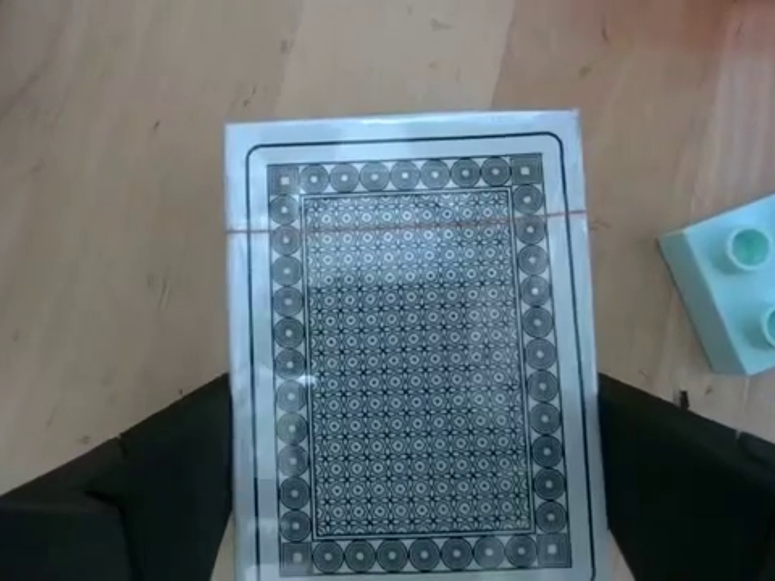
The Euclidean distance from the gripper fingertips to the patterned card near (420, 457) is 0.8 in.
